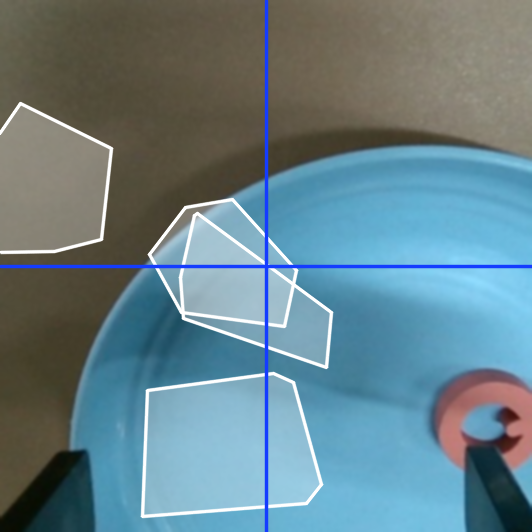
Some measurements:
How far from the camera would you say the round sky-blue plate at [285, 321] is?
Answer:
Approximately 0.190 m.
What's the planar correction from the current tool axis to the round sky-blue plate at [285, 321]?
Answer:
Right: 0.000 m / up: 0.028 m.
